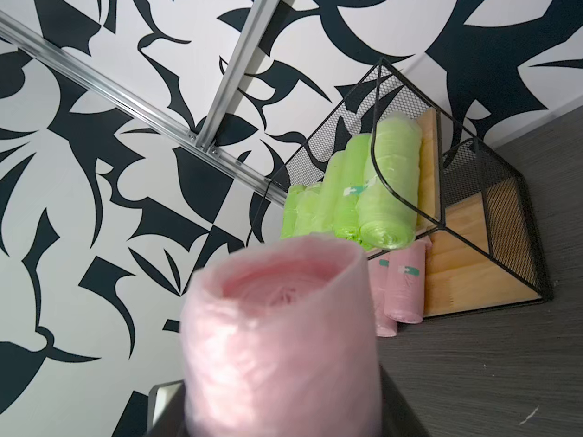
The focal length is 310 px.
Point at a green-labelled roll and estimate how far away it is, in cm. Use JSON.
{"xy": [387, 220], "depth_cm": 27.8}
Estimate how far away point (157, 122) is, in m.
0.73
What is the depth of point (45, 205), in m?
0.59
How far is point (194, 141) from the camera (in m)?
0.76
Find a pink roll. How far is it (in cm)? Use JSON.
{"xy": [406, 282], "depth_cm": 43.7}
